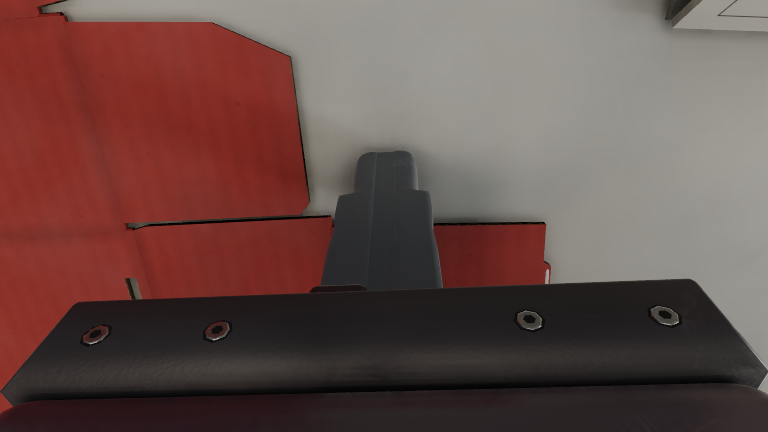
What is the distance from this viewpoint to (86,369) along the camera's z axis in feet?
0.223

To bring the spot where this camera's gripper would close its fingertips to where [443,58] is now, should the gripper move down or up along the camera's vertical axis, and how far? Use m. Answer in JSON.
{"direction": "up", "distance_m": 0.039}

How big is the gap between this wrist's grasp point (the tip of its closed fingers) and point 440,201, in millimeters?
23

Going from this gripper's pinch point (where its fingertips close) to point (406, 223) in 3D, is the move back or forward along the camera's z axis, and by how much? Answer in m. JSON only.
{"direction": "back", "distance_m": 0.046}

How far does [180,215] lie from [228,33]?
0.231 feet

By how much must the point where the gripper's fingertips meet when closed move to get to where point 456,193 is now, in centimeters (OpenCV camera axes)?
(2.6, 0.6, 0.5)

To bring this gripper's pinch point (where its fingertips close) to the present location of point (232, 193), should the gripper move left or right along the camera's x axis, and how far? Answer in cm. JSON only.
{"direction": "left", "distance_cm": 5.9}

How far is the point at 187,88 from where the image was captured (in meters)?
0.155

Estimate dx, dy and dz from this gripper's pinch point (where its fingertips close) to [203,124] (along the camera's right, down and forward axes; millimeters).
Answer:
(-66, -18, -4)

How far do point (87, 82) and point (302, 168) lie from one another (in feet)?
0.261

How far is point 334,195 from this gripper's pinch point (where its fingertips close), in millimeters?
22

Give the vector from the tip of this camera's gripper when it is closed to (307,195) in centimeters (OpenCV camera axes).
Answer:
(-3.0, 0.7, 0.4)

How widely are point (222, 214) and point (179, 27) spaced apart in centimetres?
6.7

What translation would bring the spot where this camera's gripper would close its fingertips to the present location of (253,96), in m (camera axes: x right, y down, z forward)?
(-0.047, -0.027, -0.008)

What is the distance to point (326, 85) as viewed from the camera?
6.12 inches

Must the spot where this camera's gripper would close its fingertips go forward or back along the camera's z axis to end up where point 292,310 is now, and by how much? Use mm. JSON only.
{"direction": "back", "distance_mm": 87}

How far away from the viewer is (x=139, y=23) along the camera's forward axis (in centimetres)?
14.8

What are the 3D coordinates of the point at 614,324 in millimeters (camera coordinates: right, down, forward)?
(36, 17, 68)

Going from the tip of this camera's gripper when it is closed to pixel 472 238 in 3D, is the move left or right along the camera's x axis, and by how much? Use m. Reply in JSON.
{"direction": "right", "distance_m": 0.033}

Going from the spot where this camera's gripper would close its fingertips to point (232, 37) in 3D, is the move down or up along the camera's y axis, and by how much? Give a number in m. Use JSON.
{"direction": "up", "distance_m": 0.045}
